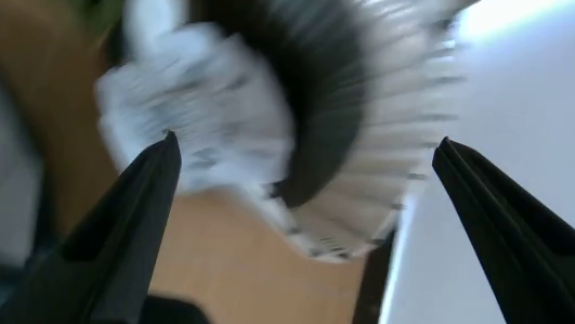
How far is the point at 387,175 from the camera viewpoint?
41.1cm

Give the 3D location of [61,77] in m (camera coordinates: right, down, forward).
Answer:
(-0.376, -0.141, 0.573)

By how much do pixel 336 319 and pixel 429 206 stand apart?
1.127 ft

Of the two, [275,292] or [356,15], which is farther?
[275,292]

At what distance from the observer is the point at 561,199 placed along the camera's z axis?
1.937 ft

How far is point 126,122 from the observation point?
0.240m

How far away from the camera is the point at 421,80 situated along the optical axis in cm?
41.9

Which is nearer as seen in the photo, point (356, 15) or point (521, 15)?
point (356, 15)

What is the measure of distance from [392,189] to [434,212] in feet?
1.497

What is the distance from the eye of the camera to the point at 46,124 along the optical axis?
56.7 cm

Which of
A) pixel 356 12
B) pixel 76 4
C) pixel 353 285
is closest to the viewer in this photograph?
pixel 76 4

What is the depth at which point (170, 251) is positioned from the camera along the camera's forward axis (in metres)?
0.660

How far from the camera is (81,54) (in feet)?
1.923

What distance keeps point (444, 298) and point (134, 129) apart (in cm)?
69.9

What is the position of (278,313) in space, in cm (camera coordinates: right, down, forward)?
(-1.9, 32.9, 75.2)

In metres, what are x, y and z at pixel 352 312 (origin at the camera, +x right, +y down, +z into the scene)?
(0.158, 0.367, 0.846)

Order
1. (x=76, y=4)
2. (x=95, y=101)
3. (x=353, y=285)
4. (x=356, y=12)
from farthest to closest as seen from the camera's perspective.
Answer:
1. (x=353, y=285)
2. (x=95, y=101)
3. (x=356, y=12)
4. (x=76, y=4)

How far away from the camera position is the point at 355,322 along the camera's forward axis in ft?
2.741

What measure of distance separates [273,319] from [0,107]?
0.628 m

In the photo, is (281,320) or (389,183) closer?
(389,183)

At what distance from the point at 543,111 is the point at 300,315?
0.638 m

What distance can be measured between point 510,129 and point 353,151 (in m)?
0.409

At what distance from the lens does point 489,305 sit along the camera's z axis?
64.4 centimetres
